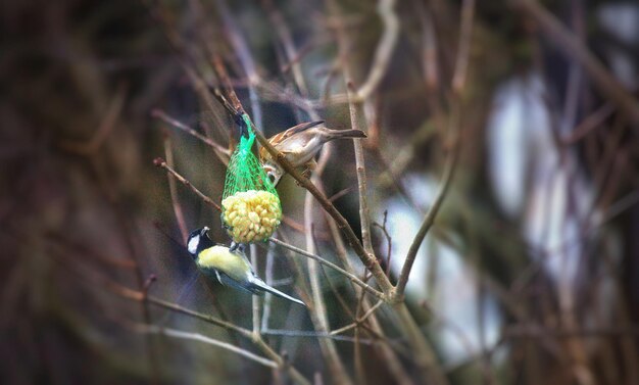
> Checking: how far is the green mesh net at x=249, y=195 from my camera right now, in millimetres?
Roughly 1279 millimetres.
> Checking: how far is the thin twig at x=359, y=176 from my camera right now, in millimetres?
Roughly 1349 millimetres.
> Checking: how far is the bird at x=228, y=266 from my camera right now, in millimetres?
Roughly 1319 millimetres.
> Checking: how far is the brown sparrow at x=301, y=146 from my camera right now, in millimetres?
Roughly 1317 millimetres.
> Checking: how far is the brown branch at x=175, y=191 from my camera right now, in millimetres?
Roughly 1356 millimetres.
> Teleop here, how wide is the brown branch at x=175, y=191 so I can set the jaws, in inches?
Around 0.3 inches across.
